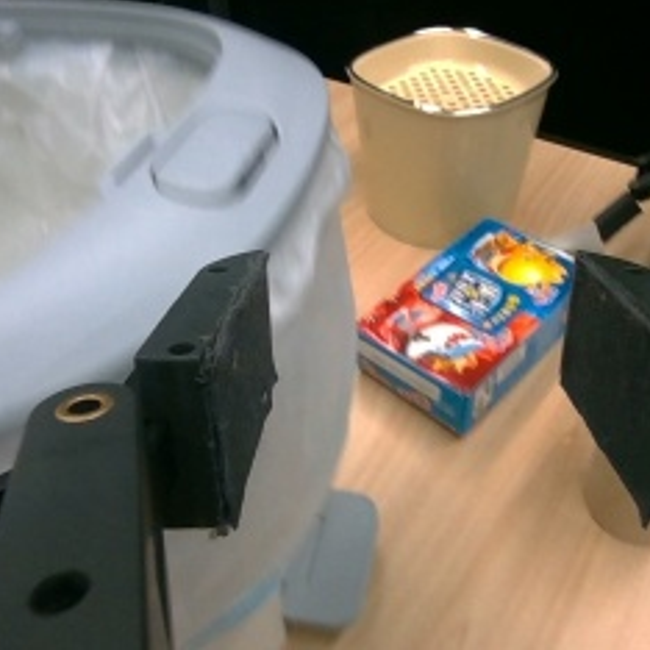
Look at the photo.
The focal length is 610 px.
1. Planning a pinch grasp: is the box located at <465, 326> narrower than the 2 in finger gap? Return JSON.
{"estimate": false}
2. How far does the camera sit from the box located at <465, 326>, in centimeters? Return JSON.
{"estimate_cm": 39.2}
